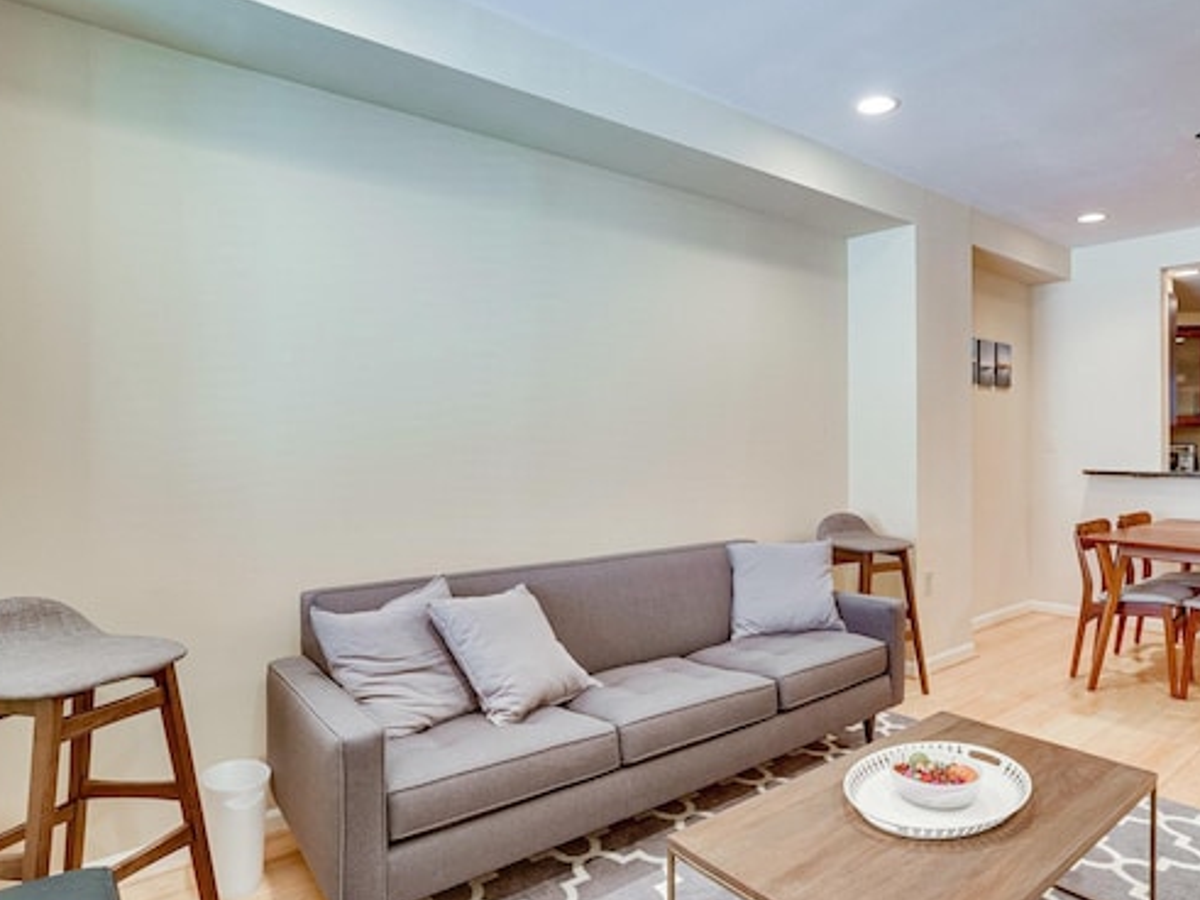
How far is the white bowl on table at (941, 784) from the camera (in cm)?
181.8
